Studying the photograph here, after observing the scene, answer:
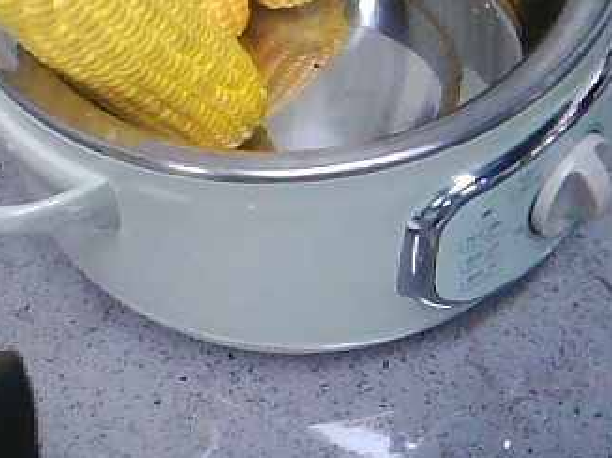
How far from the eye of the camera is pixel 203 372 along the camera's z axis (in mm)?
377

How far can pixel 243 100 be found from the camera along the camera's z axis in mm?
342

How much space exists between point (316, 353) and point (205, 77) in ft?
0.41

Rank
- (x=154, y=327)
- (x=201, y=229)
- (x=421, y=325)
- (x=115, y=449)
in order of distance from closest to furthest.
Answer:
(x=201, y=229) < (x=421, y=325) < (x=115, y=449) < (x=154, y=327)

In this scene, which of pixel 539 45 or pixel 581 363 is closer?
pixel 539 45

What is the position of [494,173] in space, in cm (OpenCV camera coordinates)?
(5.7, -1.7, 28.0)

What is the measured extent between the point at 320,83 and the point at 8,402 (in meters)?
0.32

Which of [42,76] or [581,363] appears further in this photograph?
[581,363]

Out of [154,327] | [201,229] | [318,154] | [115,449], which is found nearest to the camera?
[318,154]

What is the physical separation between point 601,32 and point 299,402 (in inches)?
7.07

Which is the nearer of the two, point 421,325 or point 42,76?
point 42,76

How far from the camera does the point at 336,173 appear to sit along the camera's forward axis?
26.3 centimetres

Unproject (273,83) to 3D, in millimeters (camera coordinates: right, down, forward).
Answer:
(-14, -64, 404)

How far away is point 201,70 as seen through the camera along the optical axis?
12.54 inches

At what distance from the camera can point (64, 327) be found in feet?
1.29

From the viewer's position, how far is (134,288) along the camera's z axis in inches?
13.31

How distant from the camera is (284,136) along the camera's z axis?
1.316 ft

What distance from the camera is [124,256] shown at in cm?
31.8

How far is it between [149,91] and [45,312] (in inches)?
5.15

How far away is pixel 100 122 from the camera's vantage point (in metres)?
0.28

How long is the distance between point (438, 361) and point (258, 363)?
0.07 meters

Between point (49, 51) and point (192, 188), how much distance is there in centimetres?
6.6

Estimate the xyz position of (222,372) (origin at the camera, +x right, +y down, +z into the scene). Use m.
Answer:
(-0.033, 0.057, 0.376)
